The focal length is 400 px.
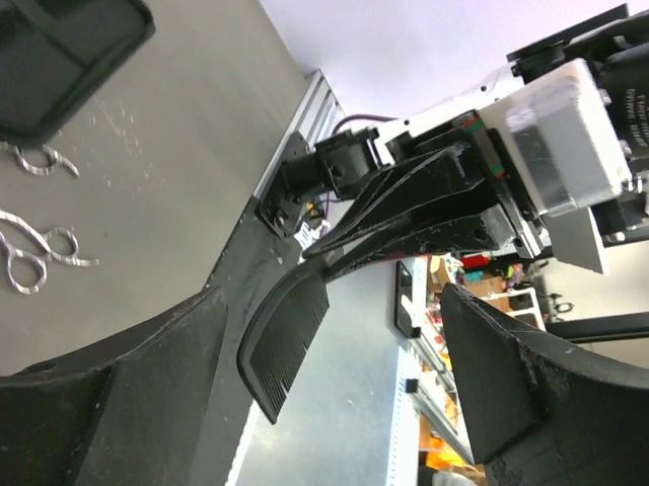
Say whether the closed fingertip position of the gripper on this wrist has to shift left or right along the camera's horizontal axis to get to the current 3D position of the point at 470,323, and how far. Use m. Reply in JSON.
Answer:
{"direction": "right", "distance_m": 0.041}

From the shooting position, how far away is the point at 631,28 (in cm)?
24.0

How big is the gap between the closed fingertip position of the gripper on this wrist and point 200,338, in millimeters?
50

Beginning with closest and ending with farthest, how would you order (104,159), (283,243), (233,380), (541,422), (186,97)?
1. (541,422)
2. (104,159)
3. (233,380)
4. (186,97)
5. (283,243)

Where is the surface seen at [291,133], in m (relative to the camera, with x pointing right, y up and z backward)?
(-0.061, 0.178, -0.636)

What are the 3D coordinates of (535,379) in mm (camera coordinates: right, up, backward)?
(42, -27, -79)

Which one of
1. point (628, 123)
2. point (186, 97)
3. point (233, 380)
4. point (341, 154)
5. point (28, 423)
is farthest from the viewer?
point (341, 154)

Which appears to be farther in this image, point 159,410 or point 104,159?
point 104,159

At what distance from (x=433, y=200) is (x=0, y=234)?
0.938ft

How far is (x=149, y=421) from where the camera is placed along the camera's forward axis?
0.293ft

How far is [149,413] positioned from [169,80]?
1.412ft

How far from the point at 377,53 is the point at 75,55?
0.552m

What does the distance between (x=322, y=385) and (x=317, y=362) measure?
32 mm

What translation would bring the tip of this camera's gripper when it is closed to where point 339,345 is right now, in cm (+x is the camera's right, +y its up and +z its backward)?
(1.4, -13.9, -46.4)

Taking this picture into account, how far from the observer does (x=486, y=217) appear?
0.186 metres

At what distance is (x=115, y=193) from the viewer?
34.8 cm

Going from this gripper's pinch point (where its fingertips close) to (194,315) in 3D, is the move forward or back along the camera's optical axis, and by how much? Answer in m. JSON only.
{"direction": "back", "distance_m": 0.033}

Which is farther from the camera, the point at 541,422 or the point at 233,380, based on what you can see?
the point at 233,380

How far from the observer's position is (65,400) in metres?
0.062

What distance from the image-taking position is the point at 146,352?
0.087m

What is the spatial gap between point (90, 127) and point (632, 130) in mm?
388

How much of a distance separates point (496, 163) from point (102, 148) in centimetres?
32.6

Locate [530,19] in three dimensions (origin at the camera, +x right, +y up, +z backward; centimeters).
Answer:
(33.7, 37.5, -65.5)

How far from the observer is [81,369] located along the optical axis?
73 mm

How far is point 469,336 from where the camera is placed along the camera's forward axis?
0.118 metres

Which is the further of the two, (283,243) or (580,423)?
(283,243)

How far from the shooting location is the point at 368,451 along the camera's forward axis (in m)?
0.619
